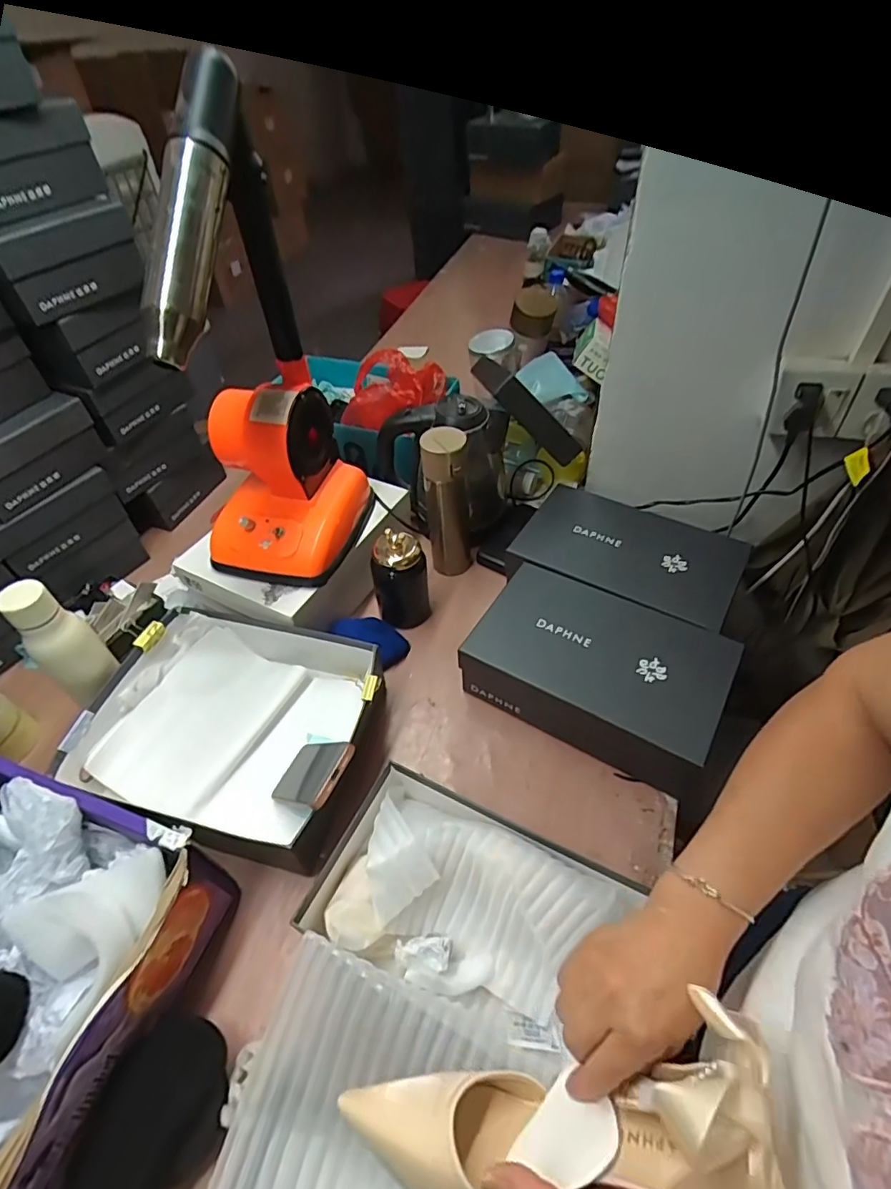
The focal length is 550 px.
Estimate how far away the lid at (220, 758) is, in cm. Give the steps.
Endpoints: (59, 745), (321, 852)
Actual span: about 34.9 cm
Apparent span = sqrt((321 - 59)^2 + (852 - 745)^2) = 283 px
Depth = focal length * actual span / apparent span = 550 * 34.9 / 283 = 67.8 cm
